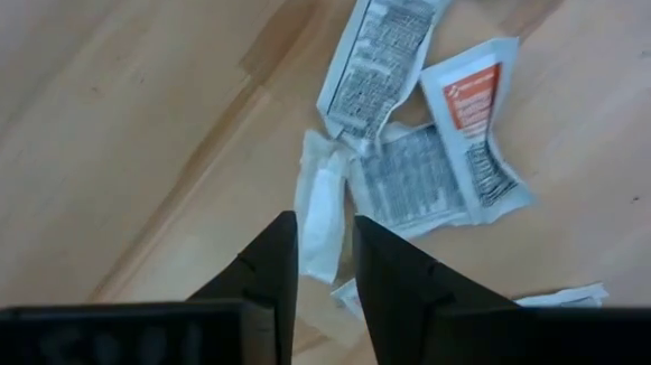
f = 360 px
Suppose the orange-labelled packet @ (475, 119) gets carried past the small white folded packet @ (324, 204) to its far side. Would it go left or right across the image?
left

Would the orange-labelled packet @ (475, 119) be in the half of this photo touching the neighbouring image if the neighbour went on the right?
yes

